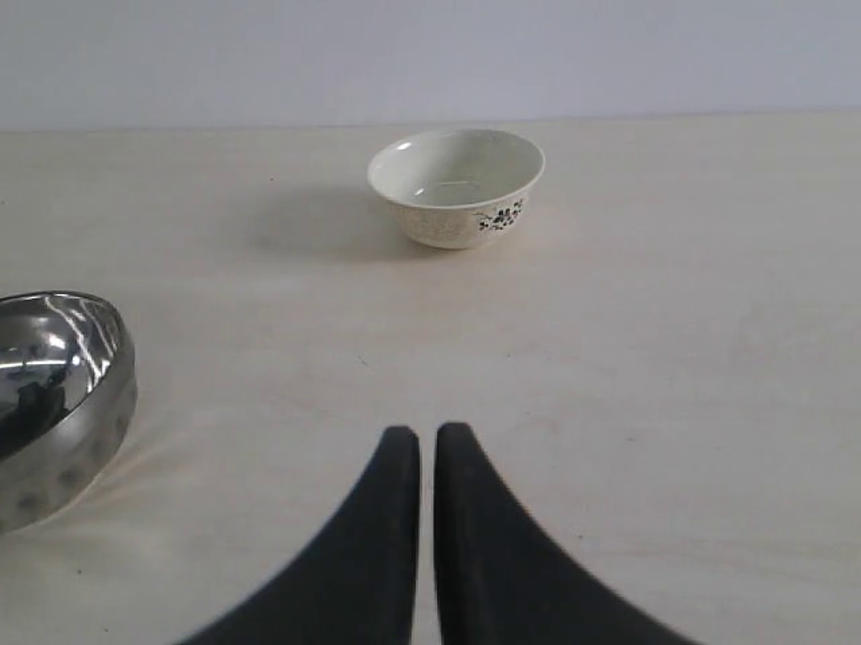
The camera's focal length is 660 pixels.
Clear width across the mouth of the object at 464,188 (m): 0.115
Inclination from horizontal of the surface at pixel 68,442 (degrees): 85
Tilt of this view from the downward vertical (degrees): 51
